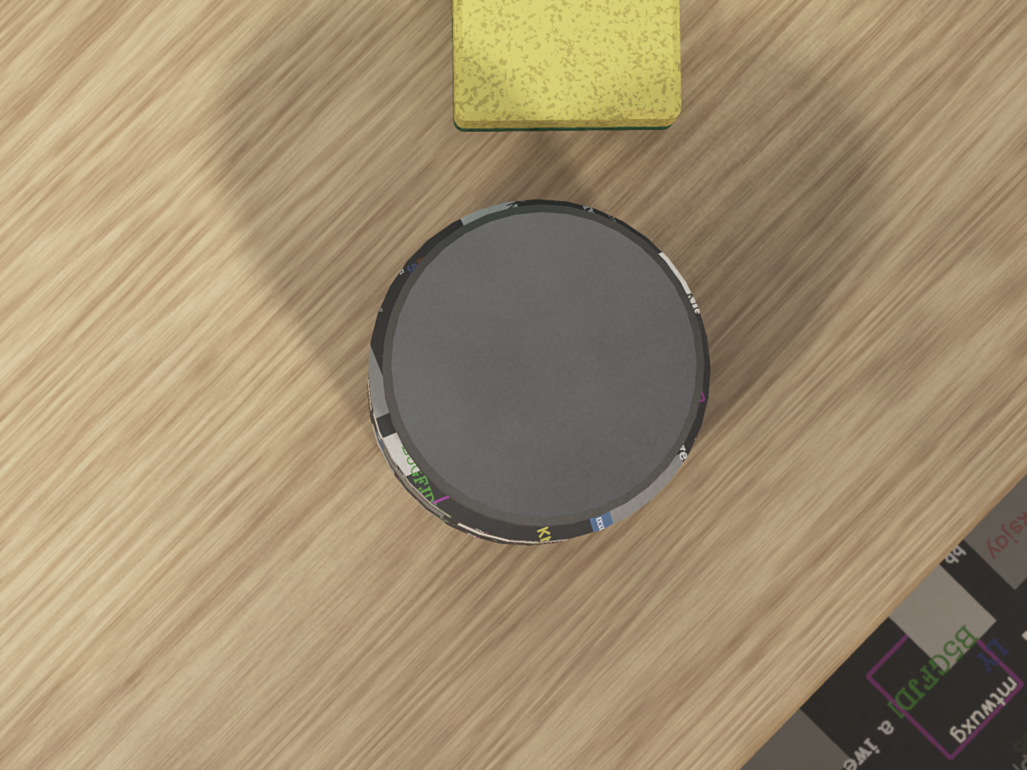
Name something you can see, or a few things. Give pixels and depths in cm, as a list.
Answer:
- jar [537,372]: 83.3 cm

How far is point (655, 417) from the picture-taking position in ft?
2.74

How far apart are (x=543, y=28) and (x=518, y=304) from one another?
10.3 centimetres

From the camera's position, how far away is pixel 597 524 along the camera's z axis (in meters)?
0.85

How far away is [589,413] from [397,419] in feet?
0.14

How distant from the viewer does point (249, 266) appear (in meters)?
0.93

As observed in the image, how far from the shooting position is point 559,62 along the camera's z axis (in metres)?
0.91

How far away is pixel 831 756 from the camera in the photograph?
5.701 ft

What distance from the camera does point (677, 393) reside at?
2.737 feet

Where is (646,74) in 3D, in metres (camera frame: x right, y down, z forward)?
(0.033, -0.078, 0.910)

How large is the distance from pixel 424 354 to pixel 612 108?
0.355 feet

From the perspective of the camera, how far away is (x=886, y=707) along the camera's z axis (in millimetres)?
1740

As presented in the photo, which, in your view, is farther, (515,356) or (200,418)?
(200,418)

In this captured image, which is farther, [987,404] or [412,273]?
[987,404]

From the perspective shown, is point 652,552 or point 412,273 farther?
point 652,552

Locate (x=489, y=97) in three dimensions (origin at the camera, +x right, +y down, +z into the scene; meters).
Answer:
(-0.006, -0.072, 0.907)

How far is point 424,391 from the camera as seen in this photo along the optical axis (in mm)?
832

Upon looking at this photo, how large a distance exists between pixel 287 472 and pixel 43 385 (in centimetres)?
6.6
